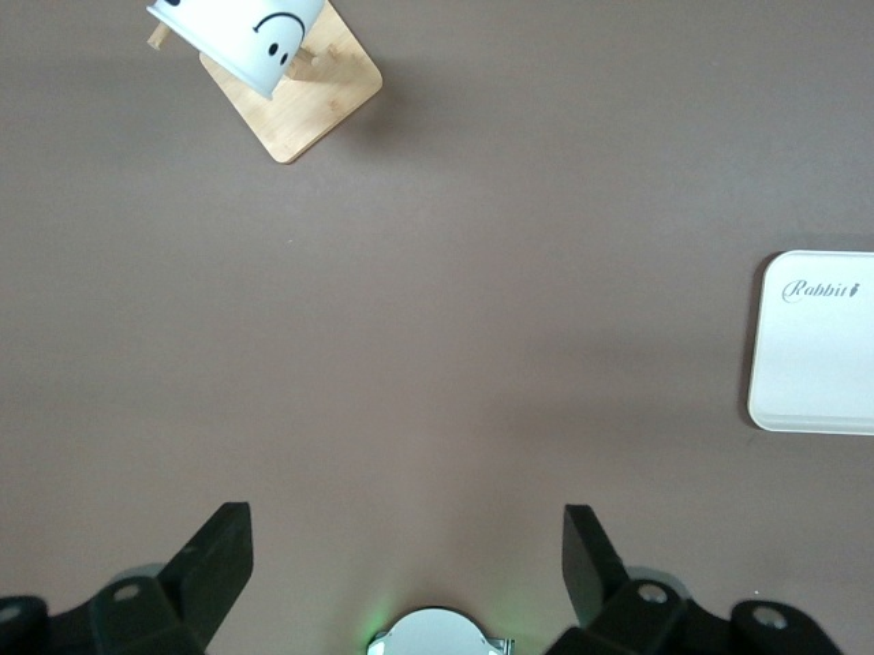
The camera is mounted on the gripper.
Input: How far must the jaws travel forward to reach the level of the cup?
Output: 22.1 centimetres from the fingertips.
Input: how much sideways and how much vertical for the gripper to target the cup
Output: It needs 12.0 centimetres to the left and 25.1 centimetres up.
